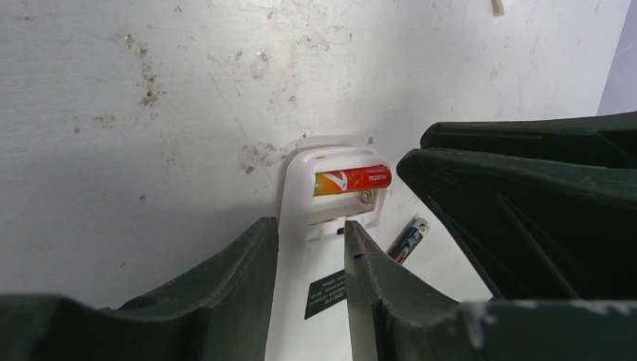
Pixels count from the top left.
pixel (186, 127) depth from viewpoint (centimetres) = 12.3
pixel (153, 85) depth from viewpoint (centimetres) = 11.3
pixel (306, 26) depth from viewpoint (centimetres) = 14.6
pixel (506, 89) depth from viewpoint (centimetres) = 30.5
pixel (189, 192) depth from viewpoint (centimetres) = 13.1
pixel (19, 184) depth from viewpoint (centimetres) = 9.6
